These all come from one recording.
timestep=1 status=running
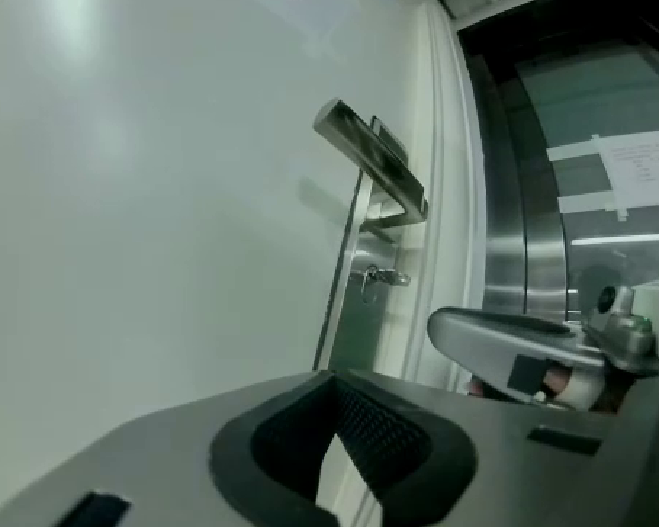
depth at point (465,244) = 27.9cm.
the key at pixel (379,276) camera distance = 21.1cm.
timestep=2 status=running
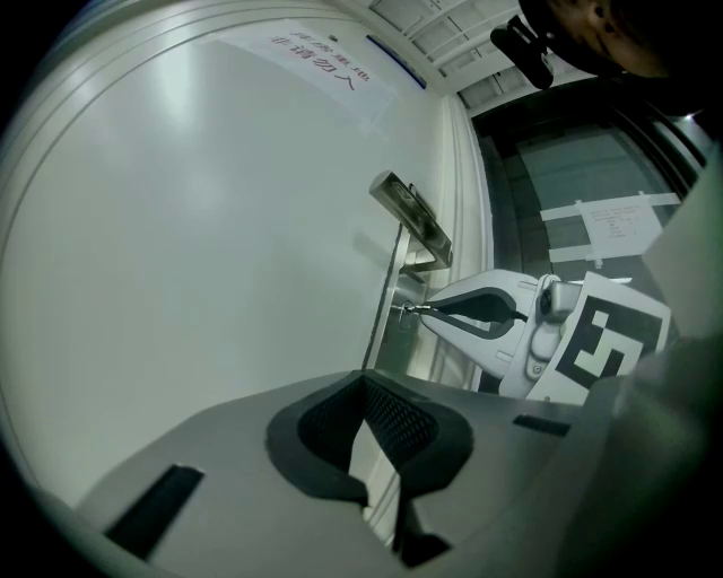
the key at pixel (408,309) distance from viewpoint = 21.0cm.
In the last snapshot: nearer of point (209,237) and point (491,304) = Point (209,237).
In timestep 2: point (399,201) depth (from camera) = 12.9cm.
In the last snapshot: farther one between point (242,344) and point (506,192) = Point (506,192).
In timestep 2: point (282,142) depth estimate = 13.1cm.
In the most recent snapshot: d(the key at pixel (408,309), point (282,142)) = 23.6cm.
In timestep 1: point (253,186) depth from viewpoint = 15.3cm.
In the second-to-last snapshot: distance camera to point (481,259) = 40.3cm.
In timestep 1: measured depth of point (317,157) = 19.0cm.
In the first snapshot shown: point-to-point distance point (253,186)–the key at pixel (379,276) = 13.9cm.
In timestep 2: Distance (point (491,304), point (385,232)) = 14.4cm.
